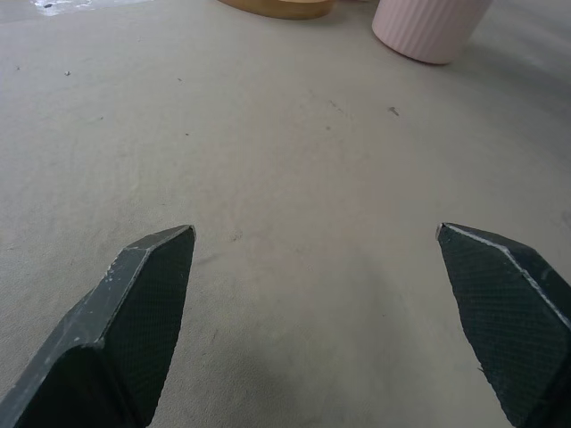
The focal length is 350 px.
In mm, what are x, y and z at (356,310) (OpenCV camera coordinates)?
(25, 34, 125)

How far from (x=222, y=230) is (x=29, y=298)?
64 mm

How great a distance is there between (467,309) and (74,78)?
0.20m

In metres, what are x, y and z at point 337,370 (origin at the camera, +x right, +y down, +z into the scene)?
(0.016, 0.049, 0.110)

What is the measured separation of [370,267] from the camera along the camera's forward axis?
0.14 m

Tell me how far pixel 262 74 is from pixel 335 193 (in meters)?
0.10

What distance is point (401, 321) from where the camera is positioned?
0.12 m

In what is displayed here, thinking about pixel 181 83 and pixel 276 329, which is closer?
pixel 276 329

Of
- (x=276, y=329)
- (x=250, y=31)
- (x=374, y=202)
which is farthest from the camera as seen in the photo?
(x=250, y=31)

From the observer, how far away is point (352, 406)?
104 mm

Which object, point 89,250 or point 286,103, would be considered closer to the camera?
point 89,250

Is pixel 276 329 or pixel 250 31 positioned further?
pixel 250 31

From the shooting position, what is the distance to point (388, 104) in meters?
0.22

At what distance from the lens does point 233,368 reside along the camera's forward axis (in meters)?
0.10

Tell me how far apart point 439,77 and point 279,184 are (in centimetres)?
17.8

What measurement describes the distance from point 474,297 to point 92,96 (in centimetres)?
17.9

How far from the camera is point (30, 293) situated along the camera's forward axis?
0.11 m

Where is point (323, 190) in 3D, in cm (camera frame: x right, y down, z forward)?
(1.7, -1.1, 16.0)

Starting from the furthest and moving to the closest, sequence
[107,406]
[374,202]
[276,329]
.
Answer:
[374,202]
[276,329]
[107,406]

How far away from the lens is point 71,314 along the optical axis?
0.06 meters

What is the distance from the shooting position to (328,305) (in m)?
0.12

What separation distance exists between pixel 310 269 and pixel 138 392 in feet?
0.26

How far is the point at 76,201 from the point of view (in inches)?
5.12
